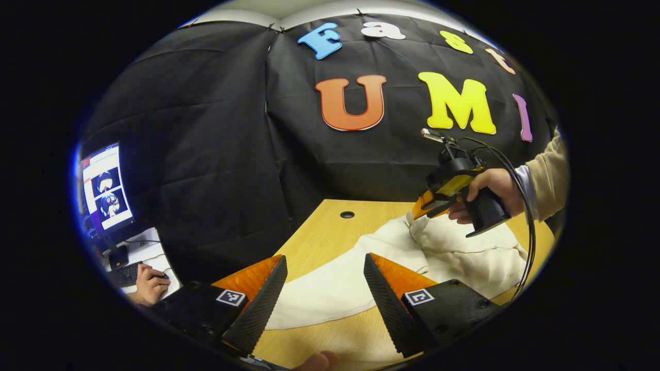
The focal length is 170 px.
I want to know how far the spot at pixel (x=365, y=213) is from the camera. Around 609 mm
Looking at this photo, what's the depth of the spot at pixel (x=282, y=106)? Around 674 mm
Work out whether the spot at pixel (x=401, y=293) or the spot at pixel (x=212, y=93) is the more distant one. The spot at pixel (x=212, y=93)
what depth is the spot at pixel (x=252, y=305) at Around 61 mm
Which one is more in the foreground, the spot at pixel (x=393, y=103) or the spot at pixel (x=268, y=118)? The spot at pixel (x=393, y=103)
